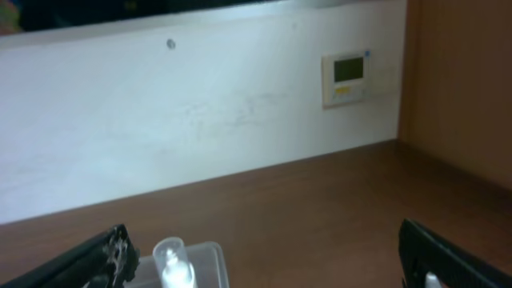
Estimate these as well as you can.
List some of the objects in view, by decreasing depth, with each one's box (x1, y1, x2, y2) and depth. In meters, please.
white wall thermostat: [322, 50, 370, 107], 0.646 m
clear plastic container: [125, 242, 229, 288], 0.316 m
white bottle: [153, 238, 197, 288], 0.248 m

